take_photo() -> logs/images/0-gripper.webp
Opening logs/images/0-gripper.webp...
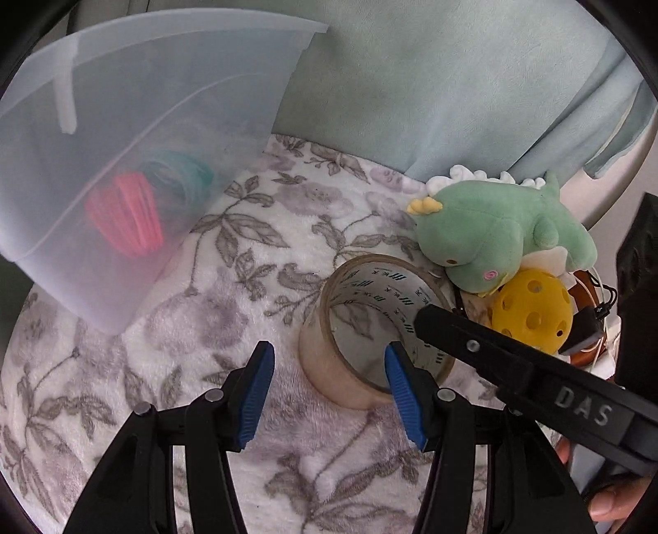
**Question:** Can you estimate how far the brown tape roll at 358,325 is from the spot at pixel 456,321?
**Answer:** 8.2 cm.

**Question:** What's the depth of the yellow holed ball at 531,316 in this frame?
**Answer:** 15.5 cm.

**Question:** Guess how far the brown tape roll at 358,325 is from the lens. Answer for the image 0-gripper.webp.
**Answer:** 17.6 cm.

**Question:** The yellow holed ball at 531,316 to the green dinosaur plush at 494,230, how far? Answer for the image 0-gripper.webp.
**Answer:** 8.0 cm.

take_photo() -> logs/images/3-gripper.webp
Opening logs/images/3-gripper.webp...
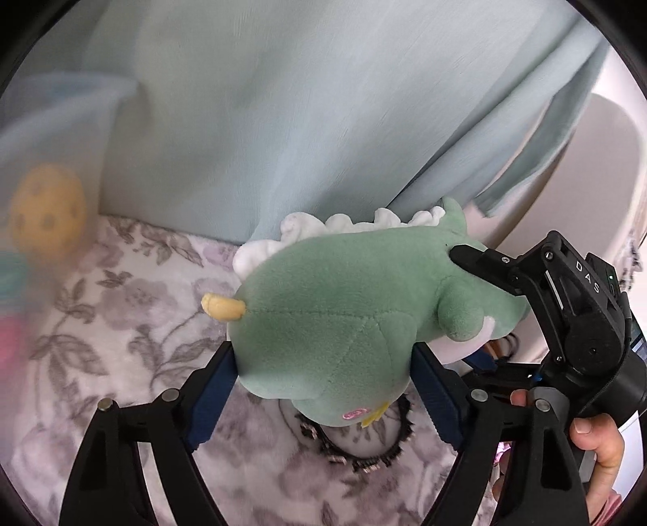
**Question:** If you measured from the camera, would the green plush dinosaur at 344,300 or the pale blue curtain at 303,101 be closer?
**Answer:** The green plush dinosaur.

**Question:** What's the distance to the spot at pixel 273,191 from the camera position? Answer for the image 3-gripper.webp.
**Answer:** 21.0 cm.

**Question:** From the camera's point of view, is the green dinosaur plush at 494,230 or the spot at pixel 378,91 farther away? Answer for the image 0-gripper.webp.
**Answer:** The spot at pixel 378,91.

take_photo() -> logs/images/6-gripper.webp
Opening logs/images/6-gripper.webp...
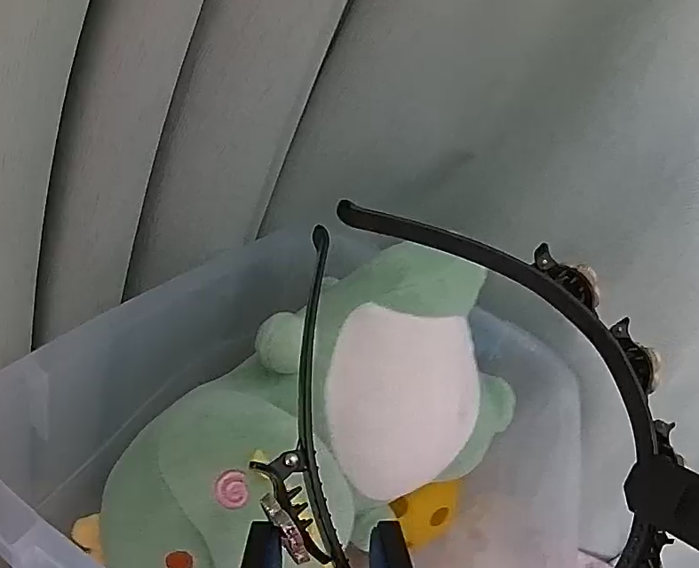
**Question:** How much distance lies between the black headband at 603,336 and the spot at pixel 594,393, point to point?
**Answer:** 26.2 cm.

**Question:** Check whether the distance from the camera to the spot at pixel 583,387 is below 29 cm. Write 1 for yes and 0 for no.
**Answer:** 0

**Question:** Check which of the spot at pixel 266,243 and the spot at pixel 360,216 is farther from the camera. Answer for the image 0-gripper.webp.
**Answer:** The spot at pixel 360,216.

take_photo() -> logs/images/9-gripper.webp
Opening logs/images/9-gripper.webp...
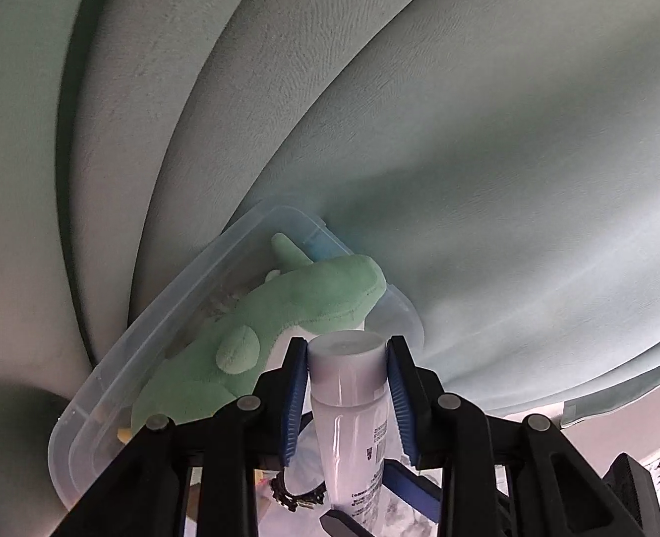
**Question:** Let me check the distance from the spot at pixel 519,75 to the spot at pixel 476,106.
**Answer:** 3.9 cm.

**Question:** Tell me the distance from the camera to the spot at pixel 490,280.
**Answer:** 25.0 cm.

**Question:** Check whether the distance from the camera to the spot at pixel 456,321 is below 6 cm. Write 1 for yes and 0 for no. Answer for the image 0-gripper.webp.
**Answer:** 0

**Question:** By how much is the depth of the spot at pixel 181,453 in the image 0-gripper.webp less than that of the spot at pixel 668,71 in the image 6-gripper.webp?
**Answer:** 19.8 cm.

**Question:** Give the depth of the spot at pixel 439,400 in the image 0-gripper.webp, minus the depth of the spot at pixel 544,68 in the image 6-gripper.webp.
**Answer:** -25.2 cm.

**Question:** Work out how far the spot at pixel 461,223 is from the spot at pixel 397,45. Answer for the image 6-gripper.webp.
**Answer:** 13.2 cm.

